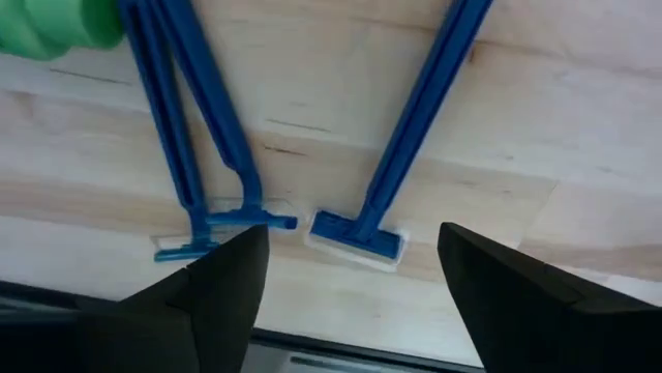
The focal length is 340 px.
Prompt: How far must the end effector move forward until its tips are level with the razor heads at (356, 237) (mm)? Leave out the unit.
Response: 34

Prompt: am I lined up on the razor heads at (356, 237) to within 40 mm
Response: Yes

